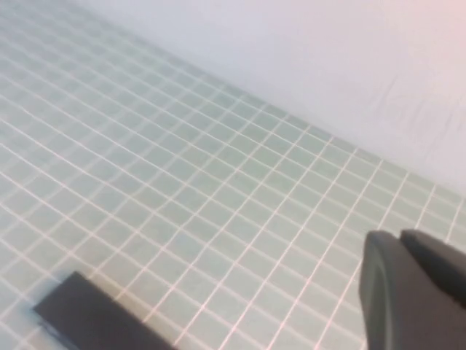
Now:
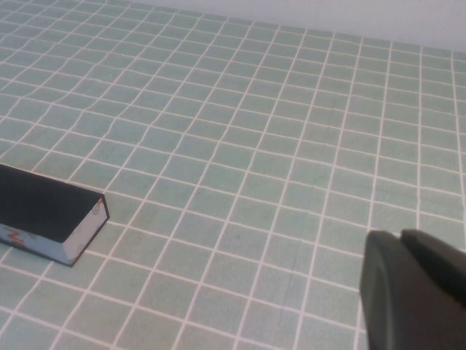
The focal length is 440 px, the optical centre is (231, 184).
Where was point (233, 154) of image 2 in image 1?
[305, 323]
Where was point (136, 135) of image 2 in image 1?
[220, 268]
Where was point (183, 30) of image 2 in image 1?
[291, 135]
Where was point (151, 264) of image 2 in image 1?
out of view
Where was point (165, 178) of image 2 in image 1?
[235, 335]
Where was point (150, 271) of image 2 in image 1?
out of view
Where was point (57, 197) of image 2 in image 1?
out of view
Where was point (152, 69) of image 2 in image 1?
[251, 182]
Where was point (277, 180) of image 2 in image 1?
out of view
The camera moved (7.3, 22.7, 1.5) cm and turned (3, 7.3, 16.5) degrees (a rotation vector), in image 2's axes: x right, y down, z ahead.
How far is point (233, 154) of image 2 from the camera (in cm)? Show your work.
Same point in image 1: (305, 323)
Lens distortion: small
Corrected for the turn = (305, 323) rotated by (-3, -7.3, -16.5) degrees = (289, 327)
Parallax in y = 327 - 154 = 173 px
Pixels from centre = 327 - 184 = 143 px
Depth = (focal length * move down - pixels from centre * move ahead) / parallax = (440 * 22.7 - 143 * 1.5) / 173 = (9988 - 214.5) / 173 = 9773.5 / 173 = 56.5 cm
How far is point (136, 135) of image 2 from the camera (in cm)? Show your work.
Same point in image 1: (220, 268)
Lens distortion: small
Corrected for the turn = (220, 268) rotated by (-3, -7.3, -16.5) degrees = (192, 300)
Parallax in y = 300 - 135 = 165 px
Pixels from centre = 300 - 184 = 116 px
Depth = (focal length * move down - pixels from centre * move ahead) / parallax = (440 * 22.7 - 116 * 1.5) / 165 = (9988 - 174) / 165 = 9814 / 165 = 59.5 cm
